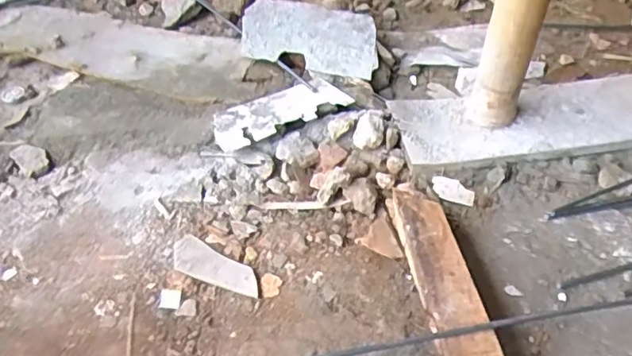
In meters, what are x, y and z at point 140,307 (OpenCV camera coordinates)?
(-0.209, 0.154, 0.666)

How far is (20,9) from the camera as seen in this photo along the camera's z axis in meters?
1.08

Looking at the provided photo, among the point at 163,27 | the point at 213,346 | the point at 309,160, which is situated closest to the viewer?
the point at 213,346

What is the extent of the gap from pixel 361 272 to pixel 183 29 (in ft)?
1.92

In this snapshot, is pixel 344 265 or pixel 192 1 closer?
pixel 344 265

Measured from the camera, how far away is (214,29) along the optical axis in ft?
3.33

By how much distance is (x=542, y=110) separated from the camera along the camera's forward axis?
2.928 ft

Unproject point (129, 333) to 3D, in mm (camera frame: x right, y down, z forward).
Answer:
(-214, 178, 642)

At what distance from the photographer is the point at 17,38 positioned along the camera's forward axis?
997 millimetres

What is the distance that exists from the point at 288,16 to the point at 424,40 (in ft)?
0.86

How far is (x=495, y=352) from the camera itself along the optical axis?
0.59m

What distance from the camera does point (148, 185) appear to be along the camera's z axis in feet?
2.54

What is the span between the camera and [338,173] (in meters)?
0.77

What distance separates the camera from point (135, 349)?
0.63m

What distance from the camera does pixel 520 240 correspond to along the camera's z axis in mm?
758

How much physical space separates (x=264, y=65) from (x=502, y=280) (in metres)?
0.51

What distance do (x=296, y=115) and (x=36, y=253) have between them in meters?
0.40

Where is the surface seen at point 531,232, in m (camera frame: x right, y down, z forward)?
(0.294, 0.074, 0.765)

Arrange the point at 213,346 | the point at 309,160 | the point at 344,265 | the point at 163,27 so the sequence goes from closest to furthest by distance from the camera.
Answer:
the point at 213,346
the point at 344,265
the point at 309,160
the point at 163,27

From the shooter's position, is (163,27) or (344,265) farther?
(163,27)

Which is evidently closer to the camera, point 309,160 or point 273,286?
point 273,286

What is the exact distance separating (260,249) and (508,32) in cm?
43.3

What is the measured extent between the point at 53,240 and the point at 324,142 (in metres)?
0.39
